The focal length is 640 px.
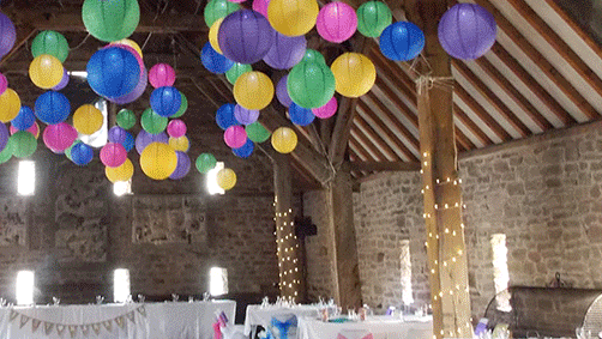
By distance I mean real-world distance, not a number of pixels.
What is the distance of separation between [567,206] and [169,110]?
15.0 feet

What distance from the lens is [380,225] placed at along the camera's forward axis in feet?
37.7

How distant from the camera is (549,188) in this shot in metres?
8.01

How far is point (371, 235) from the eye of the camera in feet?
38.8

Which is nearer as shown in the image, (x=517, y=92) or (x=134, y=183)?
(x=517, y=92)

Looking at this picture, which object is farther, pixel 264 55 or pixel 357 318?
pixel 357 318

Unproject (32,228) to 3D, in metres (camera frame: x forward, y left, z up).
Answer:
(11.55, 5.08, -1.13)

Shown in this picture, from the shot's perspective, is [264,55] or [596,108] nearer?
[264,55]

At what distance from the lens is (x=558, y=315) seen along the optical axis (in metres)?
7.59

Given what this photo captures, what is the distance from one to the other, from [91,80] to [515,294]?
585 centimetres

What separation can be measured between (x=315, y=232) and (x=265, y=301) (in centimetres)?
344

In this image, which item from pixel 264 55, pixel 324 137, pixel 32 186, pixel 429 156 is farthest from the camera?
pixel 32 186

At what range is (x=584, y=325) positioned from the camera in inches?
282

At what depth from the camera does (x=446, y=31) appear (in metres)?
4.48

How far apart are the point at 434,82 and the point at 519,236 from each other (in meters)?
3.12

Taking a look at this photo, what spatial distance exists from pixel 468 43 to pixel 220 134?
918 cm

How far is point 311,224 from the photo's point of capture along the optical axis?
13022 mm

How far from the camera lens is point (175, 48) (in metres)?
11.7

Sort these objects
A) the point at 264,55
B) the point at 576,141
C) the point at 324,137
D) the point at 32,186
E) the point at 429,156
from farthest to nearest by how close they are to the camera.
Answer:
1. the point at 32,186
2. the point at 324,137
3. the point at 576,141
4. the point at 429,156
5. the point at 264,55

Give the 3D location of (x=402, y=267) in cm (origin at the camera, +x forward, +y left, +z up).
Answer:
(1085, -158, -158)

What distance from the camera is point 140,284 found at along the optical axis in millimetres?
12306

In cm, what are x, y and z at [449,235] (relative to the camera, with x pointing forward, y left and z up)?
(597, -127, -58)

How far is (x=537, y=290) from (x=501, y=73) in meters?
2.52
